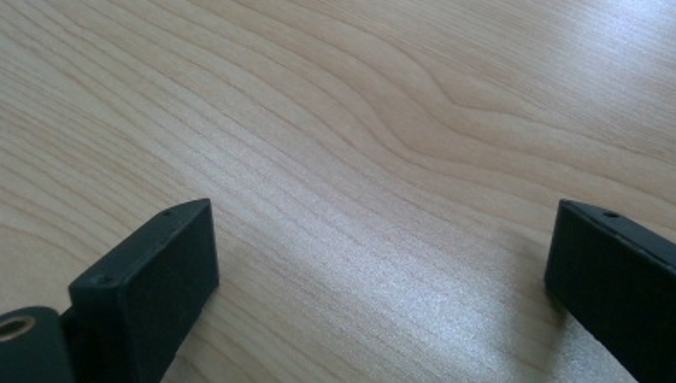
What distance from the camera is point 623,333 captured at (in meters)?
0.066

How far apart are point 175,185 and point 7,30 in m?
0.106

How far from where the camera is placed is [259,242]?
0.348ft

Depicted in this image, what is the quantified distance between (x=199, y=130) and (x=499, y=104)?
0.101 metres

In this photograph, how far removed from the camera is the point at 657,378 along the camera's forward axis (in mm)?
60

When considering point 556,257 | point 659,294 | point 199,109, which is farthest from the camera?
point 199,109

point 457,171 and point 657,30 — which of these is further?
point 657,30

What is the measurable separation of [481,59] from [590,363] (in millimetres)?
102

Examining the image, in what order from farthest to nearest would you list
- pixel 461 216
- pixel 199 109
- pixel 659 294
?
pixel 199 109, pixel 461 216, pixel 659 294

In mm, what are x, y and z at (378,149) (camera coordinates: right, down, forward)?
(13, -13, 119)

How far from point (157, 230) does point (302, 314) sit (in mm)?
42

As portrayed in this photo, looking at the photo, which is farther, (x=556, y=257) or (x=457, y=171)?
(x=457, y=171)

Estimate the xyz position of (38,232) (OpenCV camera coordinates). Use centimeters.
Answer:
(-8.7, 1.2, 11.0)

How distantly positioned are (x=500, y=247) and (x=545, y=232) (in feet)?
0.047

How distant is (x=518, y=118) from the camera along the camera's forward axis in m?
0.123

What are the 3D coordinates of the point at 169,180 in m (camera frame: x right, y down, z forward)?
(-0.052, -0.003, 0.116)

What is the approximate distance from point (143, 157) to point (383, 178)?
76 millimetres

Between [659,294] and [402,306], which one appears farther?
[402,306]

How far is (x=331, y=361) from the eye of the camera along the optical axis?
0.091 m

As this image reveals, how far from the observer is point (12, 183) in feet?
0.386

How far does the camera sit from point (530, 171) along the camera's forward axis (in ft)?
0.373

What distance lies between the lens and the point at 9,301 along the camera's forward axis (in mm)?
101

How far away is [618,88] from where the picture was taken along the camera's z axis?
128mm
